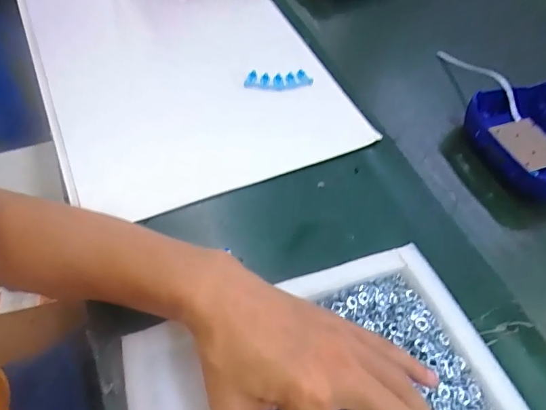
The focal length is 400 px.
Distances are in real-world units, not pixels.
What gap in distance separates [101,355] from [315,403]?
218mm

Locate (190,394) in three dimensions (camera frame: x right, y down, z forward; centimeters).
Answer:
(-6.8, 15.7, 32.9)

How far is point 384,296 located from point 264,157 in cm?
44.5

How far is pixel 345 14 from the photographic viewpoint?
2.593ft

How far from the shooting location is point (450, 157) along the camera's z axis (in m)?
0.583

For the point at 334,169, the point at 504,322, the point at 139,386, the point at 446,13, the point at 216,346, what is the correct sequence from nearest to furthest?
the point at 216,346, the point at 139,386, the point at 504,322, the point at 334,169, the point at 446,13

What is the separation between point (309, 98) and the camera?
2.000ft

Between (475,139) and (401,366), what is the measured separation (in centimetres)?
38.5

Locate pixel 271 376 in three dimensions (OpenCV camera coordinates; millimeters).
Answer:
(-1, 102, 239)

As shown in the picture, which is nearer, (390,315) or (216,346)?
(216,346)

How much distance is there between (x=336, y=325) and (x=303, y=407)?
6.7 centimetres

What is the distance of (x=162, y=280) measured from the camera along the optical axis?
0.289m

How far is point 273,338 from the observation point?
25.3 centimetres

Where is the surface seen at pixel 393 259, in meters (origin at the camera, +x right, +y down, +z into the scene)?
(0.116, 0.053, 0.396)

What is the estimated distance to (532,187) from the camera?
1.641 ft

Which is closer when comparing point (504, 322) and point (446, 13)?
point (504, 322)

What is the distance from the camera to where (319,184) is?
487 mm

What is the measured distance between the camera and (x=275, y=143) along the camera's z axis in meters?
0.731

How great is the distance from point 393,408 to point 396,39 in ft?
2.700

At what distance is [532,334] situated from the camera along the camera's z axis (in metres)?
0.413

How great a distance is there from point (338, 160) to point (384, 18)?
515mm

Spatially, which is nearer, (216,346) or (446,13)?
(216,346)

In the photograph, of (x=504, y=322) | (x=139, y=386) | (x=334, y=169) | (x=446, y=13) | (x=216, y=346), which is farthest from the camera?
(x=446, y=13)
